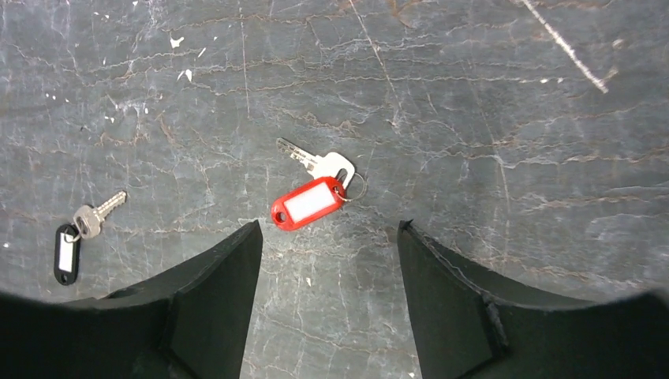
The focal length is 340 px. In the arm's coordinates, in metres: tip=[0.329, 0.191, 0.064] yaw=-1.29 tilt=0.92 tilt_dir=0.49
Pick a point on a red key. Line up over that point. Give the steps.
Red key: at (312, 201)
Spot straight below the gripper: (354, 219)
Offset right in the picture ≈ -0.023 m
Offset up in the picture ≈ 0.010 m
Picture right, in the arm's axes = (cos(yaw), sin(yaw)) = (cos(-1.29), sin(-1.29)) = (0.277, -0.961)
Picture up, in the arm's axes = (-sin(yaw), cos(yaw)) = (0.961, 0.277)
Move = offset right × picture right + offset up × picture up = -0.023 × (0.277, -0.961) + 0.010 × (0.961, 0.277) = (0.003, 0.025) m
Target = tip + move = (0.329, 0.191) + (0.003, 0.025) = (0.332, 0.216) m
Length of the move = √(0.003² + 0.025²) = 0.025 m
Already lined up (within 0.02 m)? 0.025 ≥ 0.02, so no
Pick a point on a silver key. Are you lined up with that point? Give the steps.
Silver key: at (323, 166)
Spot straight below the gripper: (354, 219)
Offset right in the picture ≈ -0.018 m
Offset up in the picture ≈ 0.031 m
Picture right, in the arm's axes = (cos(yaw), sin(yaw)) = (cos(-1.29), sin(-1.29)) = (0.277, -0.961)
Picture up, in the arm's axes = (-sin(yaw), cos(yaw)) = (0.961, 0.277)
Move = offset right × picture right + offset up × picture up = -0.018 × (0.277, -0.961) + 0.031 × (0.961, 0.277) = (0.025, 0.026) m
Target = tip + move = (0.329, 0.191) + (0.025, 0.026) = (0.354, 0.217) m
Length of the move = √(0.025² + 0.026²) = 0.036 m
Lined up (within 0.02 m)? 0.036 ≥ 0.02, so no
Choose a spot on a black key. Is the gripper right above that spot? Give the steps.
Black key: at (65, 252)
Spot straight below the gripper: (354, 219)
Offset right in the picture ≈ -0.226 m
Offset up in the picture ≈ -0.030 m
Picture right, in the arm's axes = (cos(yaw), sin(yaw)) = (cos(-1.29), sin(-1.29)) = (0.277, -0.961)
Picture up, in the arm's axes = (-sin(yaw), cos(yaw)) = (0.961, 0.277)
Move = offset right × picture right + offset up × picture up = -0.226 × (0.277, -0.961) + (-0.030) × (0.961, 0.277) = (-0.091, 0.209) m
Target = tip + move = (0.329, 0.191) + (-0.091, 0.209) = (0.238, 0.400) m
Length of the move = √((-0.091)² + 0.209²) = 0.228 m
Lined up (within 0.02 m)? 0.228 ≥ 0.02, so no
